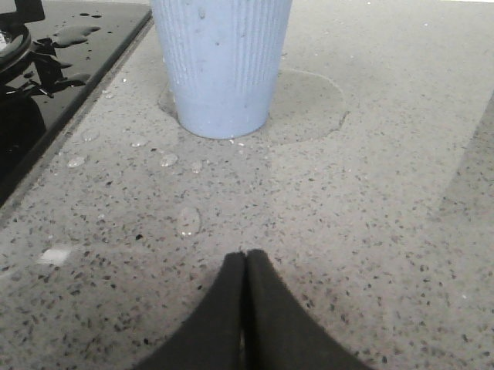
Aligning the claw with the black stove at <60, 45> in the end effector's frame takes 15 centimetres to the left and 6 centimetres up.
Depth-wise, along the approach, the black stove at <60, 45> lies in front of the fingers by 23 centimetres.
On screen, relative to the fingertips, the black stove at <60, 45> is higher.
